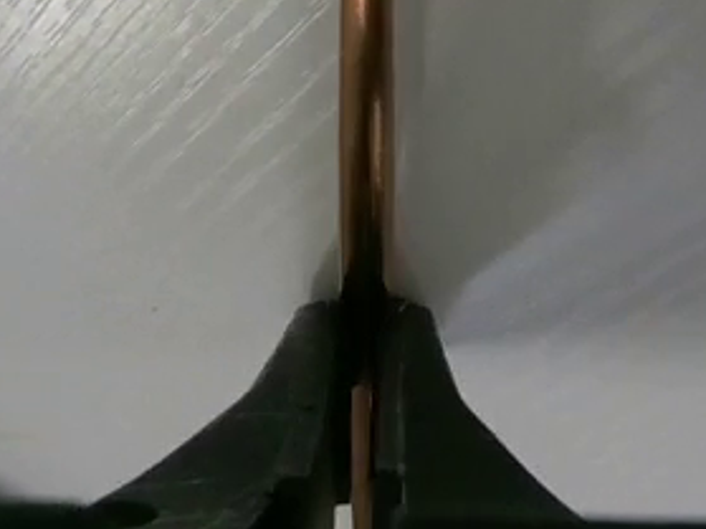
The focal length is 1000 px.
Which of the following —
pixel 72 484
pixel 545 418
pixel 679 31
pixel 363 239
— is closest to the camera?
pixel 679 31

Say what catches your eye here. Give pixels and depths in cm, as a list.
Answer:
- copper utensil [365, 34]: 11.8 cm

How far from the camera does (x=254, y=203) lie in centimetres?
13.9

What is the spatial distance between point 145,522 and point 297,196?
0.232 ft

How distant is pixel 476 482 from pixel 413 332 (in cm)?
4.7

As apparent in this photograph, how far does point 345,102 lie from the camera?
0.12 m

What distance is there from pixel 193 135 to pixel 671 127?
6.2 cm

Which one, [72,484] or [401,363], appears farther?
[72,484]

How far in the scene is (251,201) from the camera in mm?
138

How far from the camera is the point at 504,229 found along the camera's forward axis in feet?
0.45

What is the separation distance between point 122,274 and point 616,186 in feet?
0.24

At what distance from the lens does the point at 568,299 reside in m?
0.14

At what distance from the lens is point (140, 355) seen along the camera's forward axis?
16.1 cm

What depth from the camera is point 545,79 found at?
0.397ft

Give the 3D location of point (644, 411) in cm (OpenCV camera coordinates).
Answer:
(4.6, 2.3, 15.7)

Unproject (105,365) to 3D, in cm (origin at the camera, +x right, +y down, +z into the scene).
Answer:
(-4.0, 1.6, 16.3)

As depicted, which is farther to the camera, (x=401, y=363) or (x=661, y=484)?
(x=661, y=484)

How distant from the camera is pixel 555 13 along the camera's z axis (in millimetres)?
115
